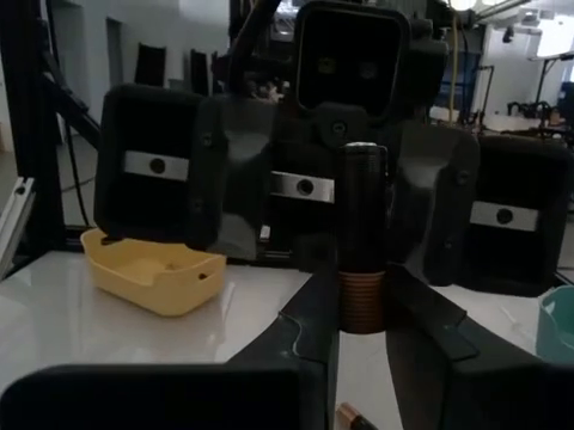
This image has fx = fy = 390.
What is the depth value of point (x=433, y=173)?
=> 10.8 centimeters
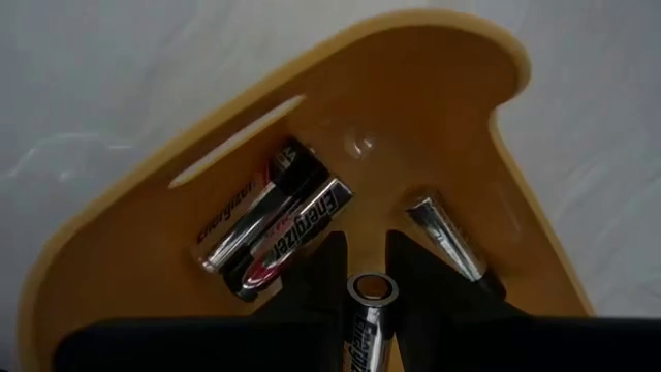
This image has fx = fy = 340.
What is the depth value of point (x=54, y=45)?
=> 9.5 centimeters
